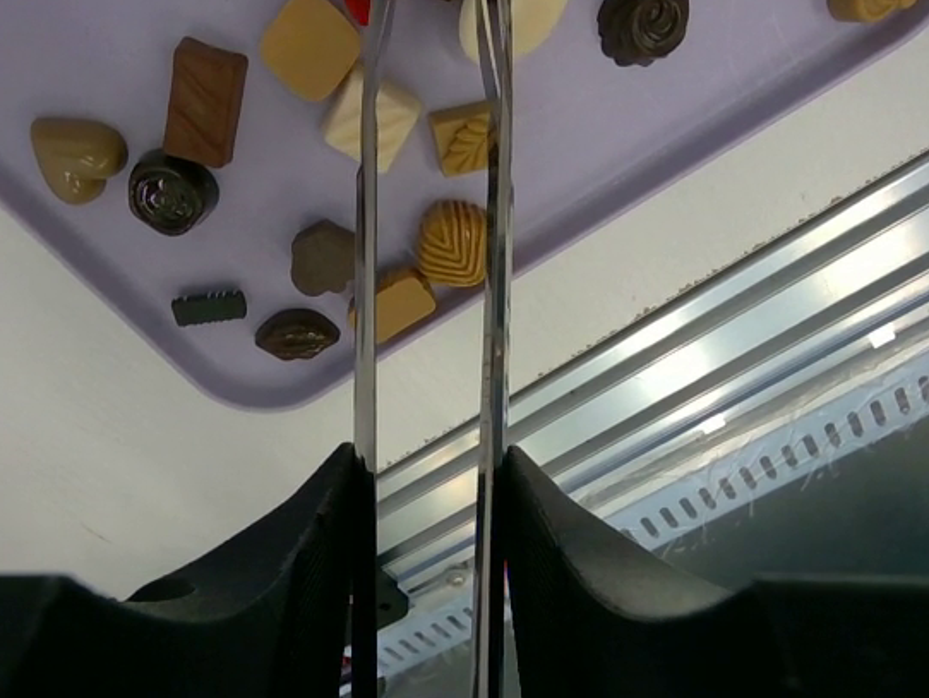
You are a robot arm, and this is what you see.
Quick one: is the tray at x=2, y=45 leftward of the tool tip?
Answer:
Yes
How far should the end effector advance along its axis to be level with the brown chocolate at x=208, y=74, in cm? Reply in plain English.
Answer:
The brown chocolate at x=208, y=74 lies ahead of the gripper tips, along the gripper axis, by 12.0 cm.
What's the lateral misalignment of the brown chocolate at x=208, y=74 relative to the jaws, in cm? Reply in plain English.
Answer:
The TCP must translate sideways to align with the brown chocolate at x=208, y=74, by 6.7 cm to the left.
